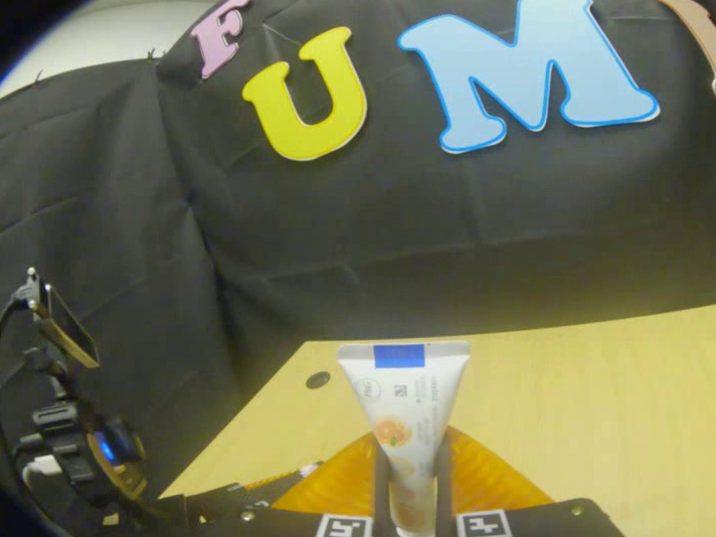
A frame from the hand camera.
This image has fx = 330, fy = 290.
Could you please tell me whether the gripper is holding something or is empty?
Holding something
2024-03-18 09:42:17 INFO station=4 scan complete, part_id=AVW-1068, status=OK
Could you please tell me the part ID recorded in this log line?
AVW-1068
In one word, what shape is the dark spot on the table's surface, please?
Oval
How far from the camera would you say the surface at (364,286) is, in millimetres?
727
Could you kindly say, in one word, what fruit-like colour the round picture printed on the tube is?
Orange
